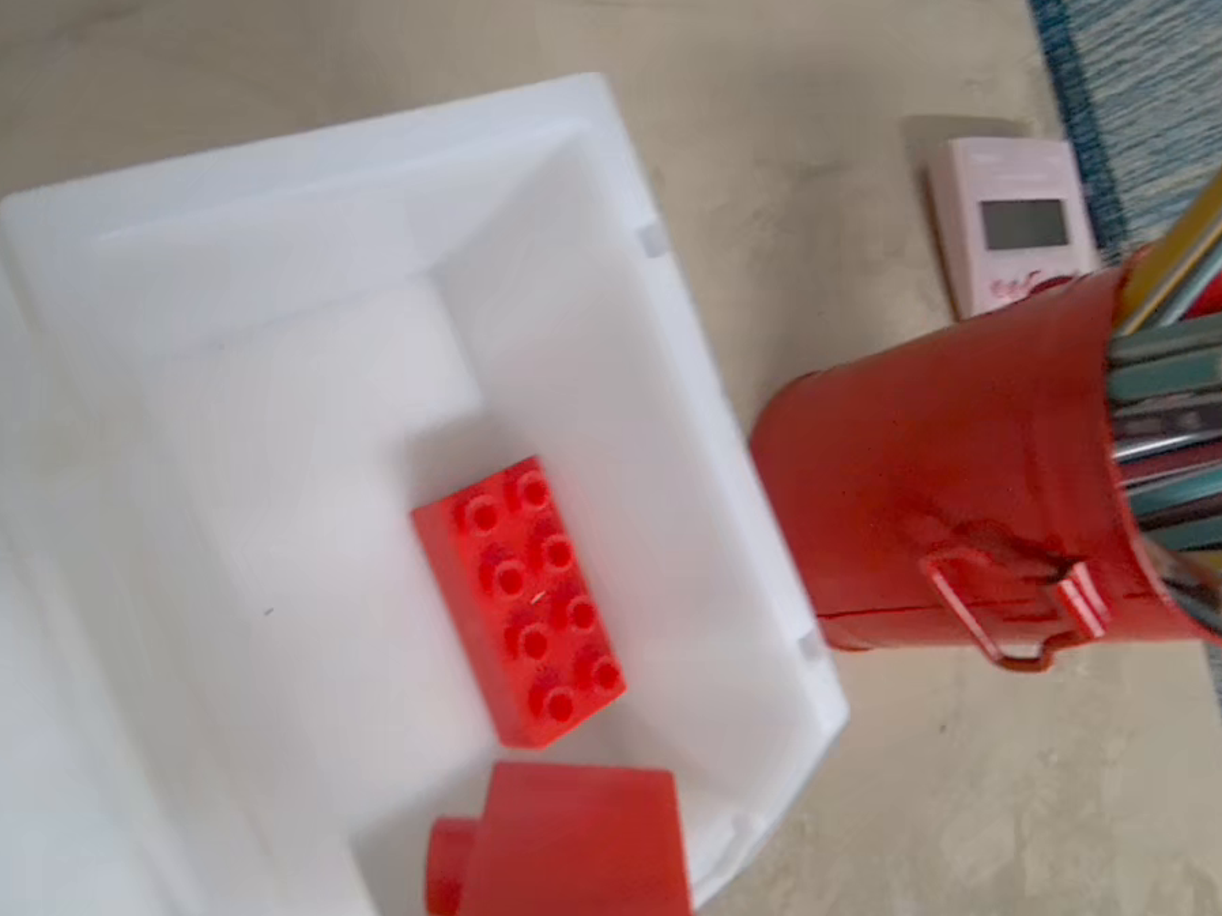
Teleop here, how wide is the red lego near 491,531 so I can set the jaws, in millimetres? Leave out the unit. 34
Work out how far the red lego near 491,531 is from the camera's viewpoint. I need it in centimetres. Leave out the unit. 22.6
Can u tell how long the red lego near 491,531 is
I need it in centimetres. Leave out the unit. 6.4
